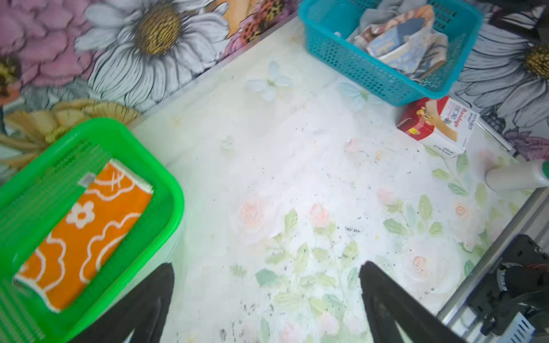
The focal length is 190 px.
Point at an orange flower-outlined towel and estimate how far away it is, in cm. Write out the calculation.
Location: (86, 234)
Edges: (63, 217), (110, 255)
Apparent size = √((110 - 63)² + (255 - 217)²) = 60 px
Physical size ≈ 12.0 cm
Depth = focal length · physical size / apparent size = 190 · 12.0 / 60 = 38.0 cm
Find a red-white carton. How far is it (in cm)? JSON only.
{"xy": [436, 127], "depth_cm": 43.5}
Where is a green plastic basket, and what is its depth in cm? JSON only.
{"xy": [103, 126], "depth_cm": 36.3}
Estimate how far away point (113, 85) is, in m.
0.398
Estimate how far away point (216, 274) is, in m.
0.388
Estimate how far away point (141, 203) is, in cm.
39.7
